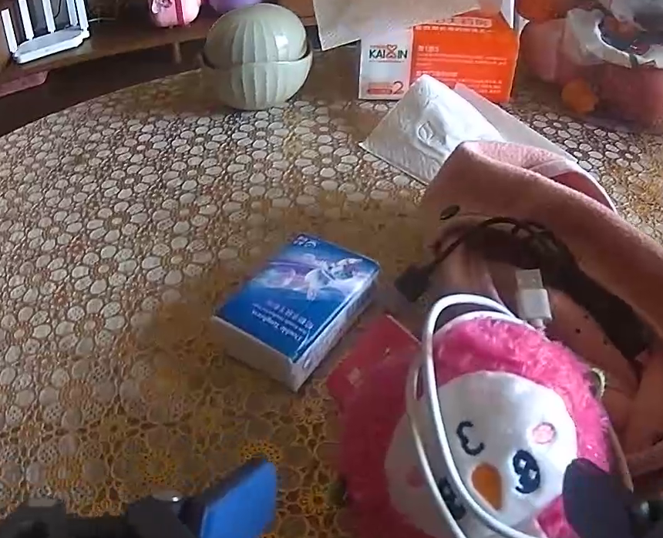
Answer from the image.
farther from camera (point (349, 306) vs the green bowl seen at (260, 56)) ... The green bowl seen at (260, 56)
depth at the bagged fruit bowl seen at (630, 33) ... 40.1cm
